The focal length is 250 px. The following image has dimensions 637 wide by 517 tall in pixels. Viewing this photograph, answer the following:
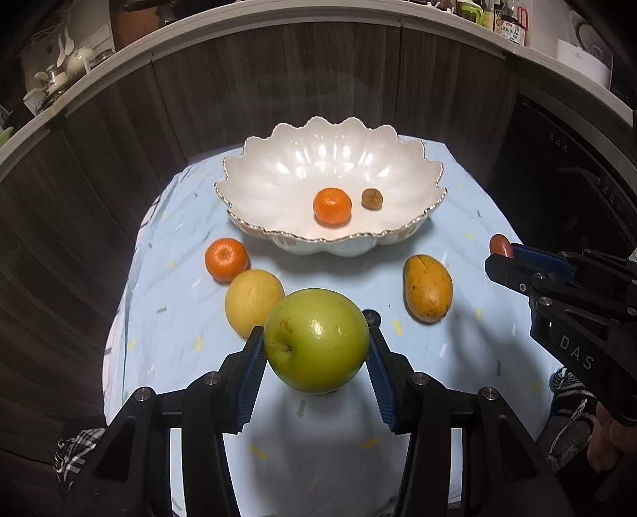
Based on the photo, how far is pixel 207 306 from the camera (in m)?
0.24

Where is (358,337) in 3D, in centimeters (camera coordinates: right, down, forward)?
(1.7, 2.7, 9.4)

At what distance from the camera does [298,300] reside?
0.332 ft

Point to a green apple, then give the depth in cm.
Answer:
[317, 340], 8.9 cm

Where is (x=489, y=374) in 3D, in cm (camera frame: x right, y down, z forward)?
(16.8, 10.0, 17.7)

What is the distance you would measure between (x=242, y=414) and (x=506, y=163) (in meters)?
0.92

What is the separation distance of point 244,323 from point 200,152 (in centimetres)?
58.3

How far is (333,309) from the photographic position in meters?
0.10

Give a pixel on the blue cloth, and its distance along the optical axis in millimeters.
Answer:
(458, 223), 290 millimeters

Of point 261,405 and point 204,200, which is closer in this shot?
point 261,405

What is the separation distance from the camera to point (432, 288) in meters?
0.20

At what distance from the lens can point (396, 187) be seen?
0.33 metres

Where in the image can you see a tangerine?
(333, 206)

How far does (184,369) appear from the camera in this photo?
0.660 ft

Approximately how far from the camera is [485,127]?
0.55 m

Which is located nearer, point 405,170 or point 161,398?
point 161,398

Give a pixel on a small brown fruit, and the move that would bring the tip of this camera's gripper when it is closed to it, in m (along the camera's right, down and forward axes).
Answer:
(372, 198), offset (0.072, -0.126, 0.163)

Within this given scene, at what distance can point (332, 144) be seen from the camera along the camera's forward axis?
366mm

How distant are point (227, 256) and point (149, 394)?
0.633 ft

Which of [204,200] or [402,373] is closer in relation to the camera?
[402,373]

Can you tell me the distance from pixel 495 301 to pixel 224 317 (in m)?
0.30
